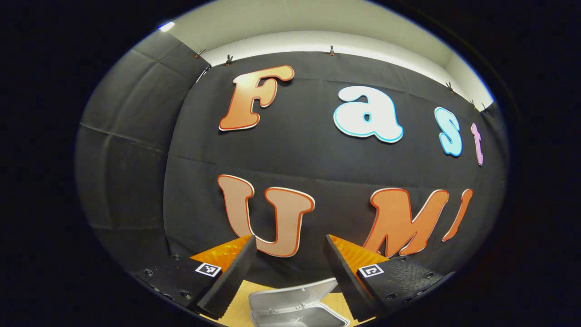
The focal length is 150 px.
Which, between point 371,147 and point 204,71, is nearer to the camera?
point 371,147

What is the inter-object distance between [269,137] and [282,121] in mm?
71

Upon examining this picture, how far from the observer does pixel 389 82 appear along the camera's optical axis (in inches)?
15.22

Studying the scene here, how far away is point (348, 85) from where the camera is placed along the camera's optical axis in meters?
0.427

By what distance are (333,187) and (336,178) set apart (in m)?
0.030

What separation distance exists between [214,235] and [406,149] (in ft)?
2.489

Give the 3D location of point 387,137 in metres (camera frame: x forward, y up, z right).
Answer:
(0.375, 0.106, 0.303)

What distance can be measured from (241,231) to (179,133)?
508mm

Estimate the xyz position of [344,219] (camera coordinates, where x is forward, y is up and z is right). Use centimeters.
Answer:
(37.8, -17.1, 15.6)

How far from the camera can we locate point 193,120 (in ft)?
1.558

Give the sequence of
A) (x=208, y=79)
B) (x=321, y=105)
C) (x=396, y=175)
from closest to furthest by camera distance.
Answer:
(x=396, y=175) → (x=321, y=105) → (x=208, y=79)

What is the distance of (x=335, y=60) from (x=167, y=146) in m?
0.857

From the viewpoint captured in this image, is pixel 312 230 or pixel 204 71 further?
pixel 204 71

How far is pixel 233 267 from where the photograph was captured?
7.2 centimetres

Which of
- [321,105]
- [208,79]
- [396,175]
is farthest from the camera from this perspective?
[208,79]

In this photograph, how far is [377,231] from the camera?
1.150ft

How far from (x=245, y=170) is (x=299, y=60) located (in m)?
0.591

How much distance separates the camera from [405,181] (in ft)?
1.137

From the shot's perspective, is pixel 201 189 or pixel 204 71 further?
pixel 204 71

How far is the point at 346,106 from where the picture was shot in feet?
1.357

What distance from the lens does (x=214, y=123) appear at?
482mm

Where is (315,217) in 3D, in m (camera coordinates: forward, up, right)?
(0.388, -0.162, 0.070)

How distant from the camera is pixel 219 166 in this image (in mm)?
454
